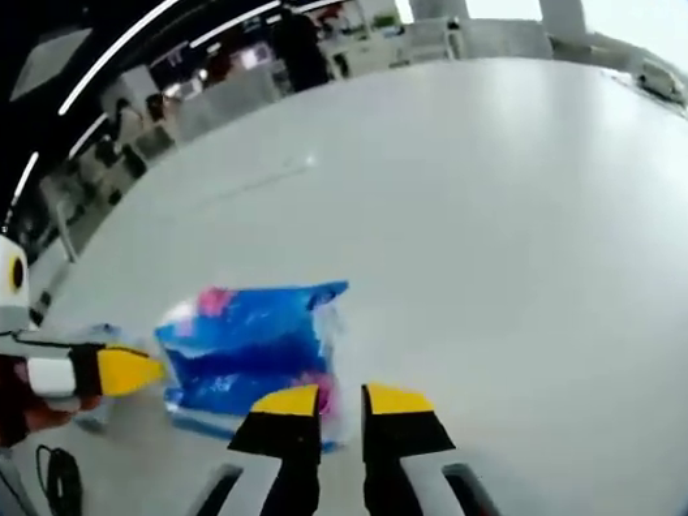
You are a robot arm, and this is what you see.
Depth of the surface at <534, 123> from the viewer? Approximately 272 millimeters.
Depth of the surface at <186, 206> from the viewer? Approximately 382 millimeters.
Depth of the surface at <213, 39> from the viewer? Approximately 2164 millimeters.
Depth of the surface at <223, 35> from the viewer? Approximately 2168 millimeters.
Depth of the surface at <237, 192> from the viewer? Approximately 346 millimeters.
